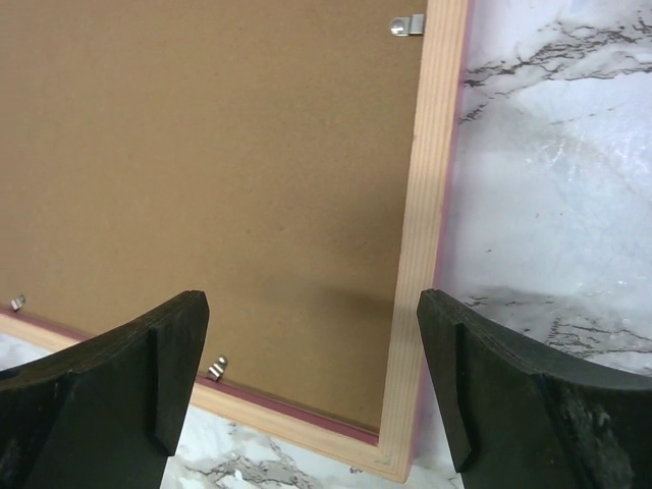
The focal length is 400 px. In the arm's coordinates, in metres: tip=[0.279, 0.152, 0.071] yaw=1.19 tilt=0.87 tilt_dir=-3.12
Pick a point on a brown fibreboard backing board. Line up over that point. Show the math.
Brown fibreboard backing board: pixel (214, 147)
Going straight down, the gripper lands at: (356, 280)
Gap right in the image ≈ -0.079 m
Gap up in the image ≈ 0.068 m
Image right, in the arm's axes = (cos(yaw), sin(yaw)) = (cos(1.19), sin(1.19)) = (0.372, 0.928)
Image up, in the arm's axes = (-sin(yaw), cos(yaw)) = (-0.928, 0.372)
Move = gap right × image right + gap up × image up = -0.079 × (0.372, 0.928) + 0.068 × (-0.928, 0.372) = (-0.092, -0.048) m
Target = tip + move = (0.279, 0.152) + (-0.092, -0.048) = (0.187, 0.104) m
Distance to move = √((-0.092)² + (-0.048)²) = 0.104 m
Lined up before moving (within 0.02 m)? 0.104 ≥ 0.02, so no
